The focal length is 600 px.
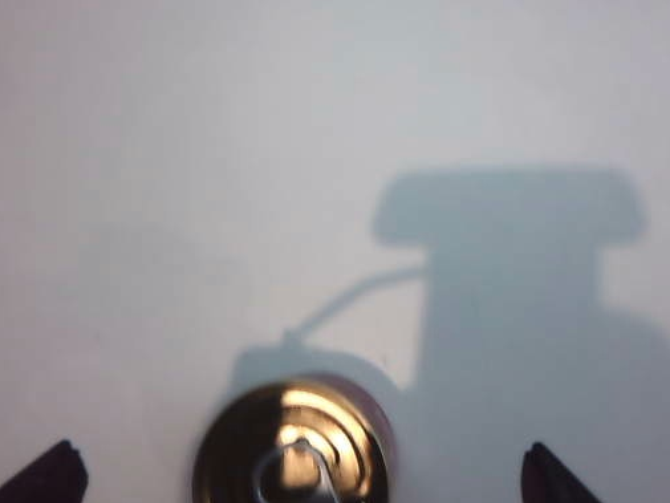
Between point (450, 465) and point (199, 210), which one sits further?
point (199, 210)

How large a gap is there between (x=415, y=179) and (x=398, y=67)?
4.2cm

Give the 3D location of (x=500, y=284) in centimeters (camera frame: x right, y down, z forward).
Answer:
(5.5, 1.1, 19.8)

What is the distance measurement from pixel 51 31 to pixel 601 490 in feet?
0.843

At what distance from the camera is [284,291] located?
212mm

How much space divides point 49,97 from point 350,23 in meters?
0.119

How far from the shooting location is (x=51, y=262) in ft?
0.751

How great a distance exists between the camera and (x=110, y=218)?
226 mm

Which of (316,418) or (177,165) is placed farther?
(177,165)

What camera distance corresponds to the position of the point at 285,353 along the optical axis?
20.9 cm

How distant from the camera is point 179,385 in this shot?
0.704ft

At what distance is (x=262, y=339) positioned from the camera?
8.31 inches

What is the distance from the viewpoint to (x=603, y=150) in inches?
7.75

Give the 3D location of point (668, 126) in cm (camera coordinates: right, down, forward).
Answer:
(11.0, -4.1, 19.4)

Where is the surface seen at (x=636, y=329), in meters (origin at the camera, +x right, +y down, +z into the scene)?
(0.096, 0.025, 0.189)

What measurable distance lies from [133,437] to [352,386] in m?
0.079

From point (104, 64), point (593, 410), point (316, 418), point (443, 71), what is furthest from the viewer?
point (104, 64)

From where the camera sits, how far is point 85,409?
0.722 ft

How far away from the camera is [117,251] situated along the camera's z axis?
225mm

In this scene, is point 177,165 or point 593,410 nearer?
point 593,410

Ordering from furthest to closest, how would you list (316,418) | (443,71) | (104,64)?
(104,64) > (443,71) > (316,418)

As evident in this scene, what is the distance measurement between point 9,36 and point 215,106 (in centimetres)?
9.2

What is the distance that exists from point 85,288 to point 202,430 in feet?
0.221
